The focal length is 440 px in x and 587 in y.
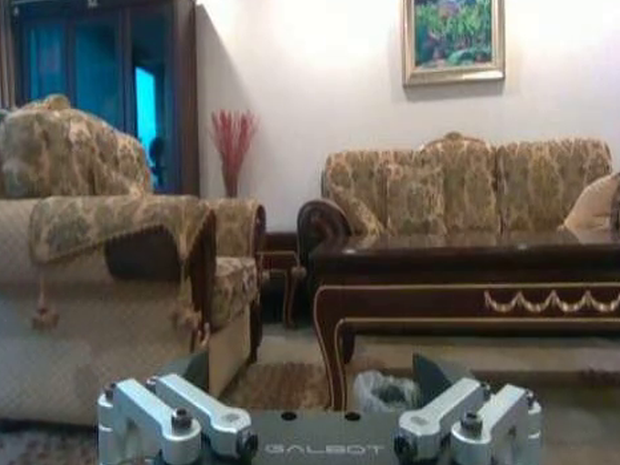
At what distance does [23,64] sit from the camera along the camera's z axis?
11.889ft

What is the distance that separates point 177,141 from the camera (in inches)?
137.05

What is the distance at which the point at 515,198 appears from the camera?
10.345 feet

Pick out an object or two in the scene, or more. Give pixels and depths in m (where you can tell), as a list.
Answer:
- table (510,283): 1.541 m
- bin (383,391)

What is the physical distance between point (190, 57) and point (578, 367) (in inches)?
125.75

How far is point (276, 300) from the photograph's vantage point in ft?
9.56

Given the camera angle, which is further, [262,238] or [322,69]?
[322,69]

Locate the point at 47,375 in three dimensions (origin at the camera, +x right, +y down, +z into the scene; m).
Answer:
(-0.970, 0.395, 1.551)

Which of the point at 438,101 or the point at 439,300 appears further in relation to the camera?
the point at 438,101

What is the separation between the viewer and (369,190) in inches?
129.80

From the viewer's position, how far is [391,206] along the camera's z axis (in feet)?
10.33

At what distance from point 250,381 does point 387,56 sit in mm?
2398

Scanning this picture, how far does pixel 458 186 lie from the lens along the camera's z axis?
127.46 inches

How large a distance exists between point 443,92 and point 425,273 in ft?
7.47

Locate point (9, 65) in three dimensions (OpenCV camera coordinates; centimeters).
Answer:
(-257.6, -107.6, 354.0)

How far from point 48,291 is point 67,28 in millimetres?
2660

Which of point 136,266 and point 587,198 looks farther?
point 587,198

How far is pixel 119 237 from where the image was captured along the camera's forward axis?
53.60 inches
